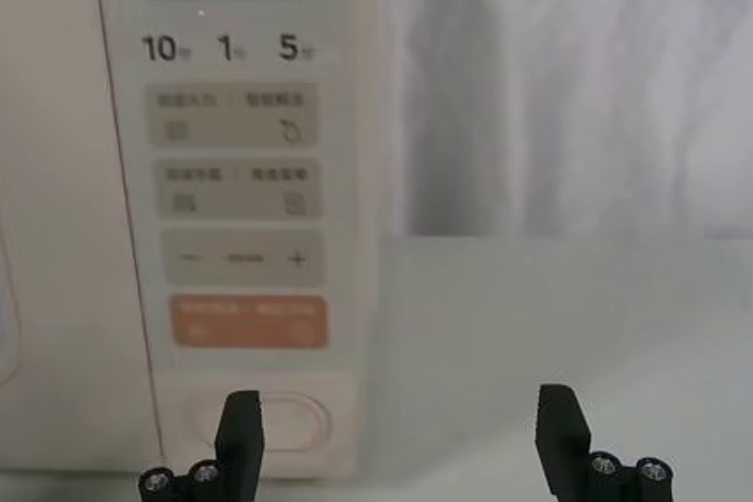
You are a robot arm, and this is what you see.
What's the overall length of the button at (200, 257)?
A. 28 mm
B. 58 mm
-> B. 58 mm
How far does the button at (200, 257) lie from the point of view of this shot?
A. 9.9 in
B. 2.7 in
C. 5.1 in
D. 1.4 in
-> A. 9.9 in
